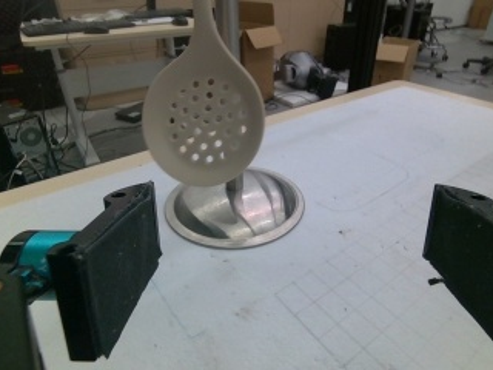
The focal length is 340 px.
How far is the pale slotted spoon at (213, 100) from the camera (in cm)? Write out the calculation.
Actual size ≈ 8.6 cm
Opposite edges: (160, 73), (263, 126)
Apparent size = √((263 - 160)² + (126 - 73)²) = 116 px
Distance from the camera = focal length · actual size / apparent size = 340 · 8.6 / 116 = 25.2 cm
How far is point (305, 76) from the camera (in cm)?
253.3
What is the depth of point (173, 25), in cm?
149.2
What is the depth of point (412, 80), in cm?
294.6
